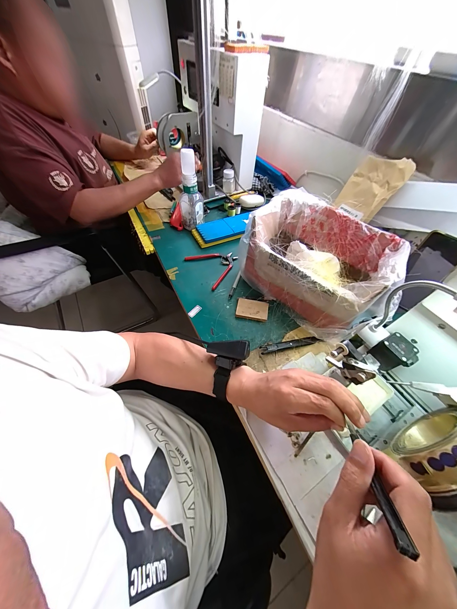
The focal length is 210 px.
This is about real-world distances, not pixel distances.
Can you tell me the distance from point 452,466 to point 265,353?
27.4 cm

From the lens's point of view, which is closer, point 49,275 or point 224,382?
point 224,382

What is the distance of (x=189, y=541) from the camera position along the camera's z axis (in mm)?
294

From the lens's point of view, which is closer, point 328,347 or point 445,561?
point 445,561

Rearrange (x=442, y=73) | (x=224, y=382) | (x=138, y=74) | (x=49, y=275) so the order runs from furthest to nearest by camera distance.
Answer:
(x=138, y=74)
(x=49, y=275)
(x=442, y=73)
(x=224, y=382)

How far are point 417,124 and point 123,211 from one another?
1.127 metres

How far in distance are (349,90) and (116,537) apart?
1073 mm

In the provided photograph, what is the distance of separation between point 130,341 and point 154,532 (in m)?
0.271

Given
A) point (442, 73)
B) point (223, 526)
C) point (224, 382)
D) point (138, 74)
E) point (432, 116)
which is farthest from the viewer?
point (138, 74)

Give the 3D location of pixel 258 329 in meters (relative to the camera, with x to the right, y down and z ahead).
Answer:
(0.067, 0.056, 0.460)

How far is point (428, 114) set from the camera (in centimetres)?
75.2

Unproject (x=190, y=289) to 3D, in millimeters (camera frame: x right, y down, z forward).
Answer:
(-97, -37, 519)

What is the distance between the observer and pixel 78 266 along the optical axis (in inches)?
28.91

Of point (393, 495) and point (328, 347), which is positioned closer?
point (393, 495)

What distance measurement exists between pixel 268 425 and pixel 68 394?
292mm

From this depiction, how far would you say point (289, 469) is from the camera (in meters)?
0.318

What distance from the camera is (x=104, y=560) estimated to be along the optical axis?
18.8 cm

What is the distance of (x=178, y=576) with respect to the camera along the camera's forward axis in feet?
0.871

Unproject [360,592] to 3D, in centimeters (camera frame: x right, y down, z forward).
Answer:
(9.4, 20.5, 14.6)

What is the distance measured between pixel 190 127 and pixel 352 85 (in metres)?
0.496

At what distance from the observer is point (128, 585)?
201 mm

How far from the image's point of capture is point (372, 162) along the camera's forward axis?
53.2 centimetres

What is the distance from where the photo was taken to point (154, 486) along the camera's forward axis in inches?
12.05
